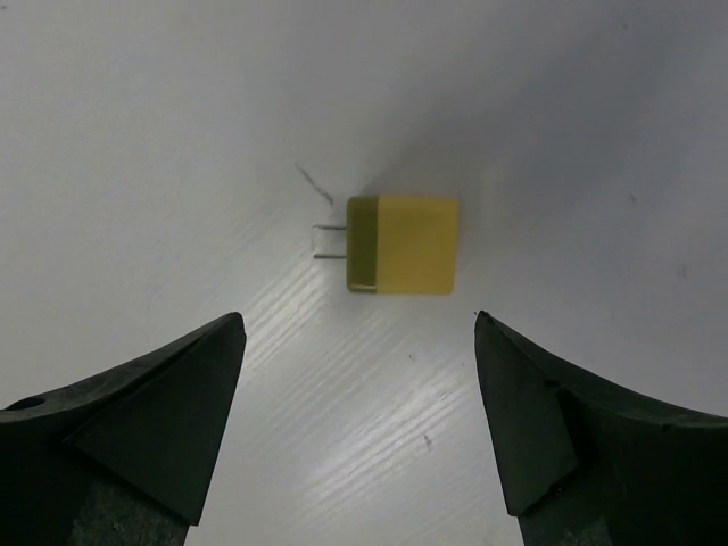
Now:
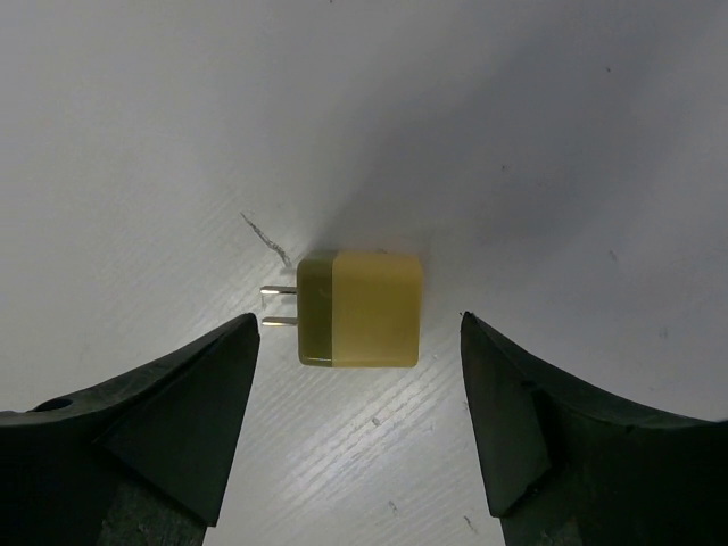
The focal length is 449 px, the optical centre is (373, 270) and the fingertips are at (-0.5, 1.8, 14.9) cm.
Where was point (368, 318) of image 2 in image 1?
[409, 250]
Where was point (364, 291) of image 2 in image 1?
[406, 225]
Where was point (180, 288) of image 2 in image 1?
[240, 231]
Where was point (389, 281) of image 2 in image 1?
[428, 216]
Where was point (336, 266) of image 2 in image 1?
[381, 207]
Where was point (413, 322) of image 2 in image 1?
[450, 255]
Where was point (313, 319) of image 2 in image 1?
[360, 252]
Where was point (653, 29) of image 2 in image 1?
out of view
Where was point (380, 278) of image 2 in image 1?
[420, 213]
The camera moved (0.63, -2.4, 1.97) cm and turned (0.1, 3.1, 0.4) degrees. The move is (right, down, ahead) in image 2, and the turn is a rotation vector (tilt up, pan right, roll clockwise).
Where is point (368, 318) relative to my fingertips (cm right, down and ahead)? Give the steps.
Match in image 1: (409, 250)
Lens distortion: small
Without the rotation = (409, 250) rotated by (-0.1, -3.1, -0.4) degrees = (384, 251)
Parallax in y = 251 − 318 = -67 px
Pixels from centre = 251 − 270 = -19 px
Depth = (focal length × move down − pixels from centre × move ahead) / parallax = (449 × (-2.4) − (-19) × 1.97) / (-67) = (-1077.6 − (-37.43)) / (-67) = -1040.17 / (-67) = 15.5 cm
Right of the camera = (x − centre x) × depth / focal length = (368 − 373) × 15.5 / 449 = -0.2 cm
Down from the camera = (y − centre y) × depth / focal length = (318 − 270) × 15.5 / 449 = 1.7 cm
Offset = (right, down, depth) − fingertips = (-0.2, 1.7, 15.5) − (-0.5, 1.8, 14.9) = (0.3, -0.1, 0.6) cm
Would closing now pinch that exact spot? maybe
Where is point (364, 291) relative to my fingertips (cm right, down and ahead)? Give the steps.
Match in image 1: (406, 225)
Lens distortion: small
Without the rotation = (406, 225) rotated by (-0.1, -3.1, -0.4) degrees = (381, 226)
Parallax in y = 226 − 291 = -65 px
Pixels from centre = 226 − 270 = -44 px
Depth = (focal length × move down − pixels from centre × move ahead) / parallax = (449 × (-2.4) − (-44) × 1.97) / (-65) = (-1077.6 − (-86.68)) / (-65) = -990.92 / (-65) = 15.2 cm
Right of the camera = (x − centre x) × depth / focal length = (364 − 373) × 15.2 / 449 = -0.3 cm
Down from the camera = (y − centre y) × depth / focal length = (291 − 270) × 15.2 / 449 = 0.7 cm
Offset = (right, down, depth) − fingertips = (-0.3, 0.7, 15.2) − (-0.5, 1.8, 14.9) = (0.2, -1.1, 0.3) cm
Would closing now pinch that exact spot? maybe
